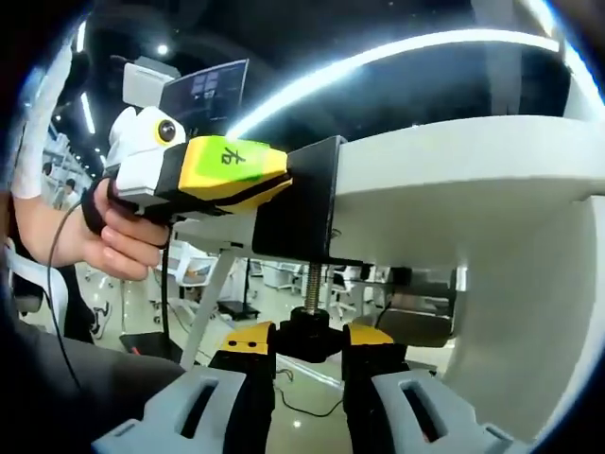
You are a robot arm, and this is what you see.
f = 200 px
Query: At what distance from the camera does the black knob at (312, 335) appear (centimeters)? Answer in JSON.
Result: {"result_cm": 8.9}
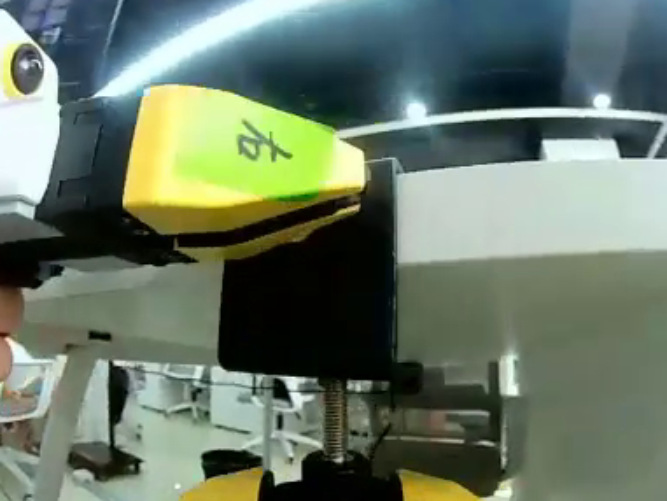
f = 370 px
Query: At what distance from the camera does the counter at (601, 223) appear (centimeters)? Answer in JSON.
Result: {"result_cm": 6.9}
